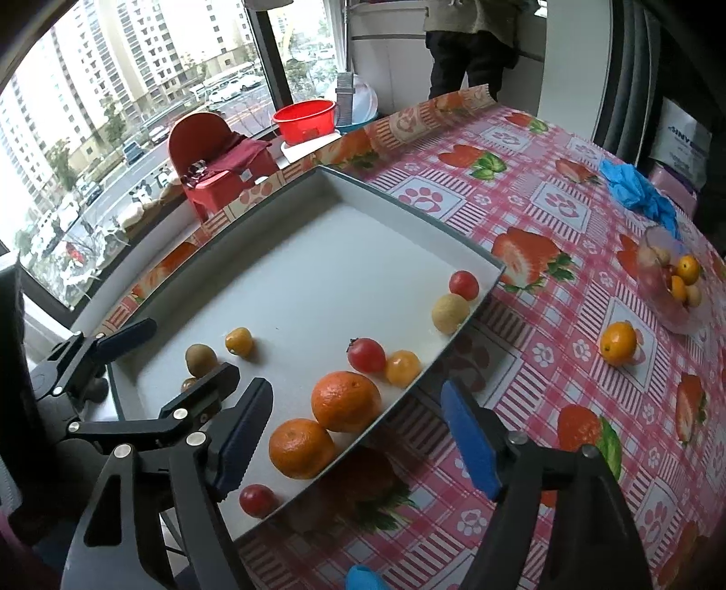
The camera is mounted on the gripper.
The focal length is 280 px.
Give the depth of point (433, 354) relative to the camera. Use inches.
Depth: 7.1 inches.
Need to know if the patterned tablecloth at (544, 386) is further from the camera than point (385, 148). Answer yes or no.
no
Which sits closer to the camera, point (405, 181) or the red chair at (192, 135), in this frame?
It's point (405, 181).
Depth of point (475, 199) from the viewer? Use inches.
About 10.2 inches.
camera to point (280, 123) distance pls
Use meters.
Looks like 1.134 meters.
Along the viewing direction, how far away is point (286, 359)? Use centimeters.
Estimated at 19.1 centimeters.
